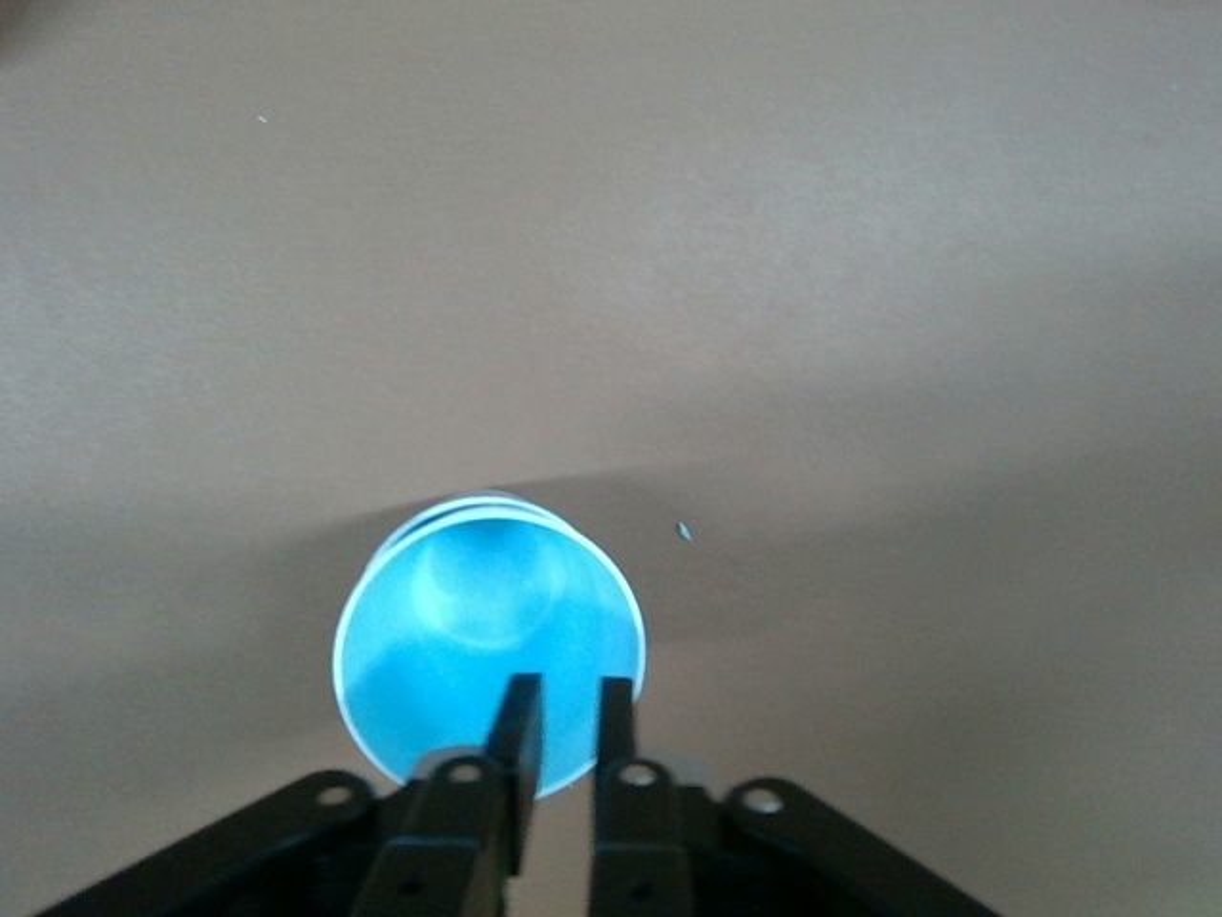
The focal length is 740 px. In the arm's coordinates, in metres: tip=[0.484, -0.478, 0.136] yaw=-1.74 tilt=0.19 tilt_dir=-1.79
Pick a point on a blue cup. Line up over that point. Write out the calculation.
Blue cup: pixel (485, 591)
Going straight down, the gripper lands at: (533, 608)
Gap right in the picture: about -0.017 m
Gap up in the picture: about 0.006 m
Picture right, in the arm's axes = (cos(yaw), sin(yaw)) = (cos(-1.74), sin(-1.74)) = (-0.168, -0.986)
Picture up, in the arm's axes = (-sin(yaw), cos(yaw)) = (0.986, -0.168)
Move = gap right * picture right + gap up * picture up = -0.017 * (-0.168, -0.986) + 0.006 * (0.986, -0.168) = (0.009, 0.016) m
Goal = tip + move = (0.484, -0.478) + (0.009, 0.016) = (0.493, -0.462) m
Distance to move = sqrt(0.009^2 + 0.016^2) = 0.018 m
Lined up before the move (within 0.02 m)? 0.018 < 0.02, so yes
